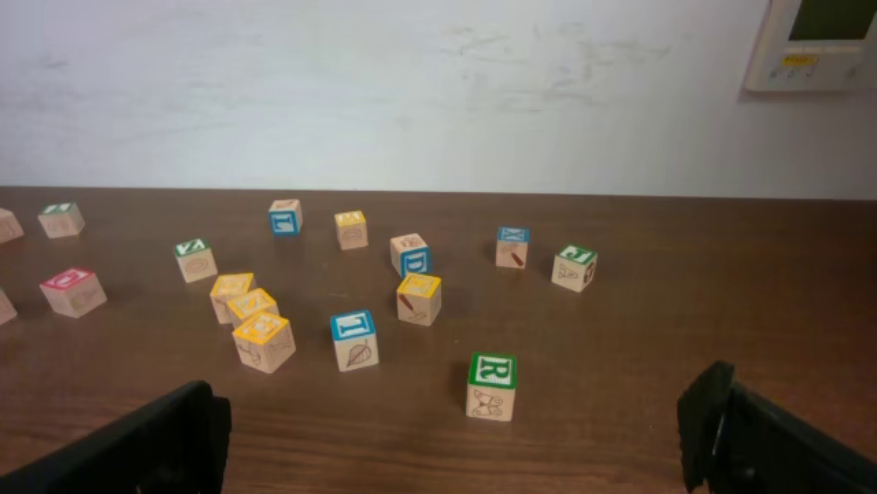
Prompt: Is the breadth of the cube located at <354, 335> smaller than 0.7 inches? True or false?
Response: False.

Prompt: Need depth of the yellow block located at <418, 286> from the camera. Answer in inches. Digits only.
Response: 15.1

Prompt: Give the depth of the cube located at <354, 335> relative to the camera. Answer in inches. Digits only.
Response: 12.9

